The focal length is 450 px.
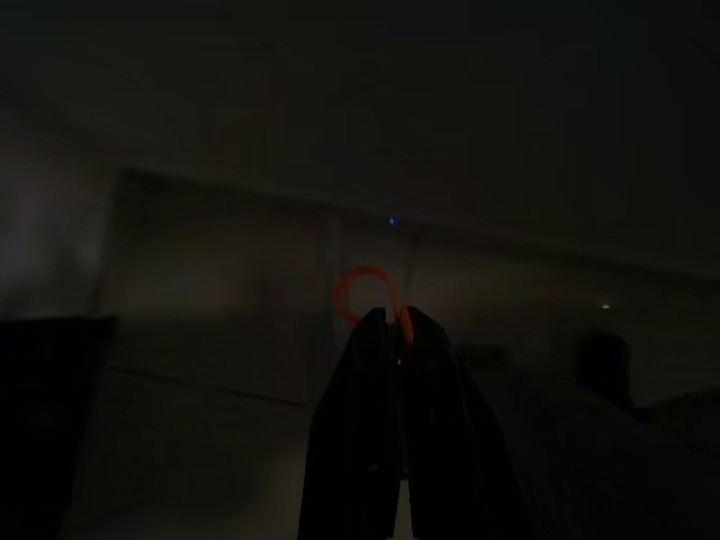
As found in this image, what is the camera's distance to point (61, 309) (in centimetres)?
52.1

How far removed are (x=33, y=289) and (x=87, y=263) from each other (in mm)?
77

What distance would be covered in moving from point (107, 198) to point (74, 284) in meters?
0.110

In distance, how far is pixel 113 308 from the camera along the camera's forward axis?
0.627 meters

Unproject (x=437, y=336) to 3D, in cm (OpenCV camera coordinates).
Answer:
(1.6, 1.3, 9.0)

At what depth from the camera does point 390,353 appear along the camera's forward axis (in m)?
0.089

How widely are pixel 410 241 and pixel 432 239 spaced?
3.1 cm

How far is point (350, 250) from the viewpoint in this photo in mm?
636

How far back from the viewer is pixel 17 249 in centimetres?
44.7

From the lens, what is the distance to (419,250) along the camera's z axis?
628 mm

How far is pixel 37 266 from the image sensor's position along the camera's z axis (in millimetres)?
472

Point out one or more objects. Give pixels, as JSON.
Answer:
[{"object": "thin red ring", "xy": [362, 294]}]

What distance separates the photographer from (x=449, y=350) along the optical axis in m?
0.087

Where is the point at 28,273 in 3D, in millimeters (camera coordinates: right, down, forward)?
(-346, 2, 464)
